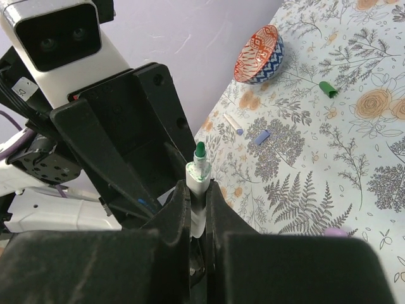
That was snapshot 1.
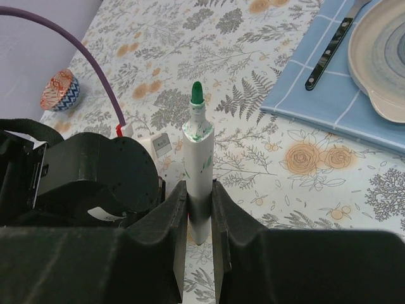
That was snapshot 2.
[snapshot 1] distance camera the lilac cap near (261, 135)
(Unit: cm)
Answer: 44.5
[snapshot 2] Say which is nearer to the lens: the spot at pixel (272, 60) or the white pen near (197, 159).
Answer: white pen near (197, 159)
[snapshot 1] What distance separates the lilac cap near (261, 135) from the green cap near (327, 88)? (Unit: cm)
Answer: 13.1
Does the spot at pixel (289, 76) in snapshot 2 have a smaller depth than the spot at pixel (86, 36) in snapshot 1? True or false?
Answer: false
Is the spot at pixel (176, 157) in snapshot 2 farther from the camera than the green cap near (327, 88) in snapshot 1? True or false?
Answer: true
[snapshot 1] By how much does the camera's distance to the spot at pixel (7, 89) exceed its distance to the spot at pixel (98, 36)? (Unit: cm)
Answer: 4.4
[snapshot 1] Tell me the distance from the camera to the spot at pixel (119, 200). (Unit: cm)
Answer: 17.8
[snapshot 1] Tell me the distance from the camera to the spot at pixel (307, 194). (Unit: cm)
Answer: 33.3
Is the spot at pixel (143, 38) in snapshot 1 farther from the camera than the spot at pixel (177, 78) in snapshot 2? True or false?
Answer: true
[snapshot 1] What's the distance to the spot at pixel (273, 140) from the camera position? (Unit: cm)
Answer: 42.8
